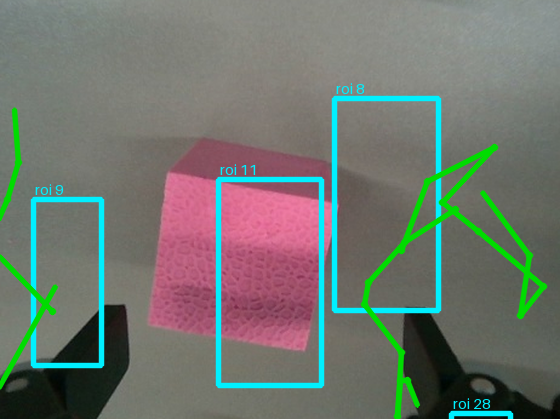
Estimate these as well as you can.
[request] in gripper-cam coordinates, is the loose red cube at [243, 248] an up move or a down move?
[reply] Up.
